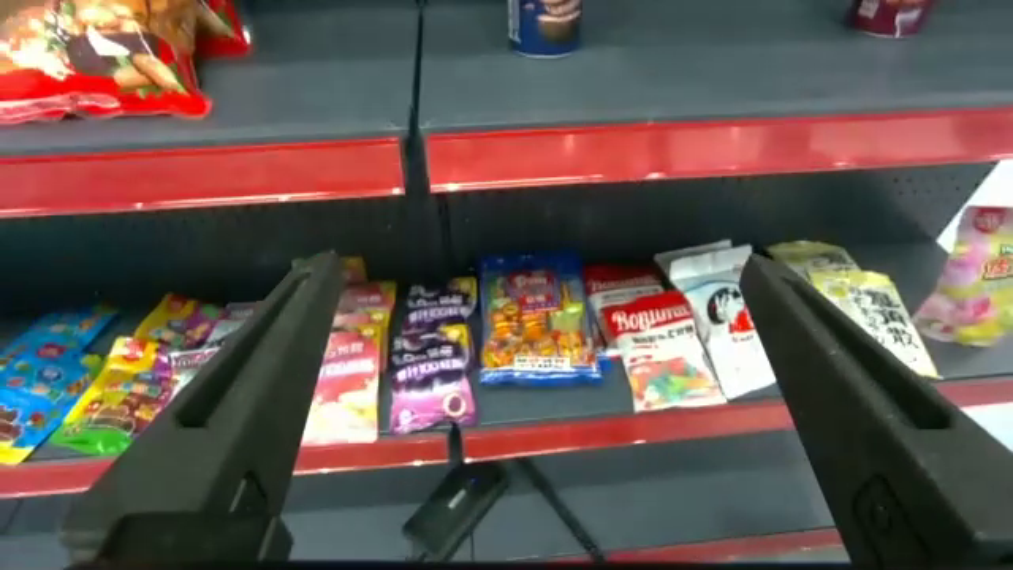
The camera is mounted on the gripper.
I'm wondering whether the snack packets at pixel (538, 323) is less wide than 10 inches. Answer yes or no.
Yes

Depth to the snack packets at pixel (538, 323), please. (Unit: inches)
28.4 inches

